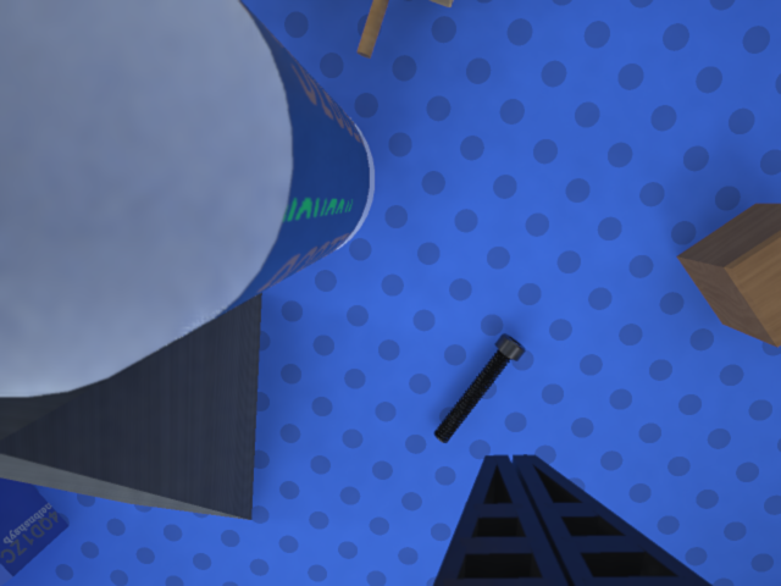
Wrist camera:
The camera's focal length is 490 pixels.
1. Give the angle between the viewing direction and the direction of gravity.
Around 12°.
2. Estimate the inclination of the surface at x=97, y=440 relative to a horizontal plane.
Around 90°.
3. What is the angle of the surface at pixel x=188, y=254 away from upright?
Around 23°.
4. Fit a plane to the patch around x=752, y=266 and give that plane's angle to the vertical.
Around 90°.
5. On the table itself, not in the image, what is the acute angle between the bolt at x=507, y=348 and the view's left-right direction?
Around 56°.
